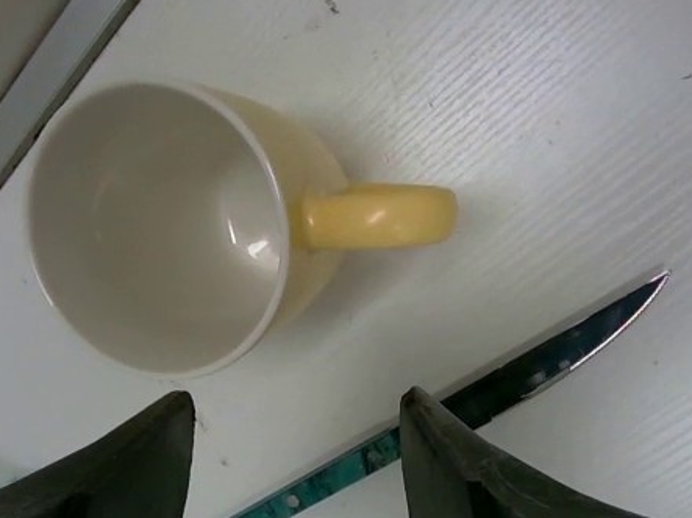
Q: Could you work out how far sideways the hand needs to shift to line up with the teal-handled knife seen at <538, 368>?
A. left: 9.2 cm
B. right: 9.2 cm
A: B
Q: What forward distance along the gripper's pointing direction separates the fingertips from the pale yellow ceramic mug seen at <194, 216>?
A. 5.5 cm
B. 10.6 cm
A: B
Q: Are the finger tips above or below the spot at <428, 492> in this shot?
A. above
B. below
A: A
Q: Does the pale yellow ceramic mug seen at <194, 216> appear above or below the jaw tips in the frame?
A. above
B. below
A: A
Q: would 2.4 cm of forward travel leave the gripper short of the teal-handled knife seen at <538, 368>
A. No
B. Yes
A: B
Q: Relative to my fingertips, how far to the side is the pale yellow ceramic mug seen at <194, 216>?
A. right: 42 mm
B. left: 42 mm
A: B
